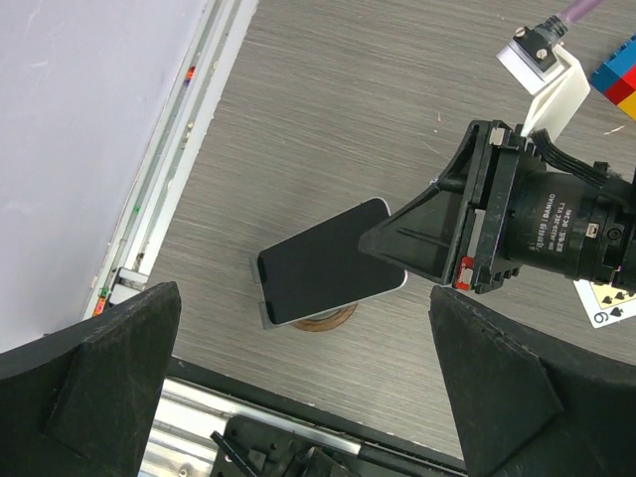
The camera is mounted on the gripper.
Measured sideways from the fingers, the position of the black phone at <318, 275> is 10 mm to the right.
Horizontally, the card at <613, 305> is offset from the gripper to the right.
